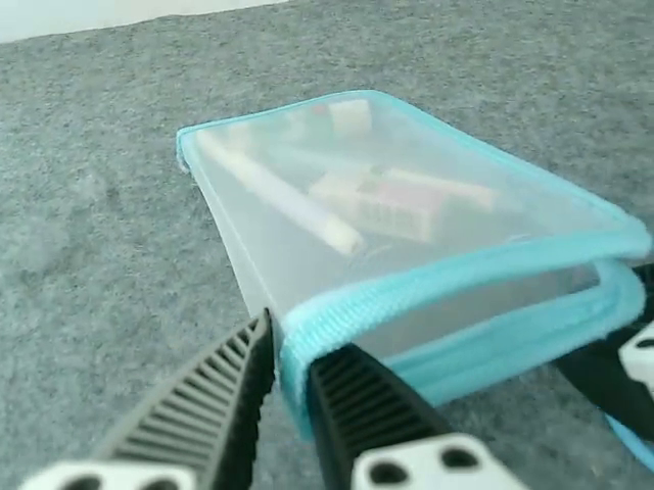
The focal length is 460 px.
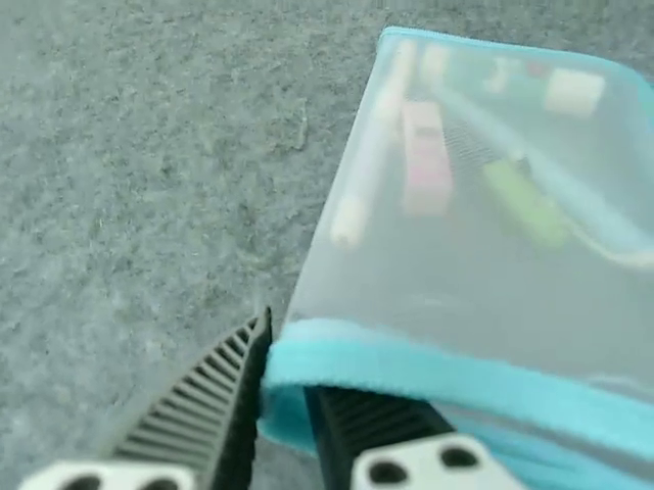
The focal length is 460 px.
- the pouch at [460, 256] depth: 16.6 cm.
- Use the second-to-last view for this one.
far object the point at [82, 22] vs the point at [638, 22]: The point at [82, 22].
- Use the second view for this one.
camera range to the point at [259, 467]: 16.3 cm.
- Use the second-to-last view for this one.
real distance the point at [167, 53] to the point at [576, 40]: 26.5 cm.
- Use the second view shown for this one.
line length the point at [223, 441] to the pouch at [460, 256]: 11.2 cm.
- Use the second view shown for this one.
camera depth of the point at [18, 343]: 18.9 cm.
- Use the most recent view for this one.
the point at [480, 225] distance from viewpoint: 17.0 cm.
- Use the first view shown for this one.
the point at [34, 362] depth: 19.4 cm.
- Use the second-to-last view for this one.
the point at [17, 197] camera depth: 24.7 cm.
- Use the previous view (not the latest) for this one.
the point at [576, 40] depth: 28.6 cm.
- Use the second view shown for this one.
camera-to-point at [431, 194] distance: 17.6 cm.
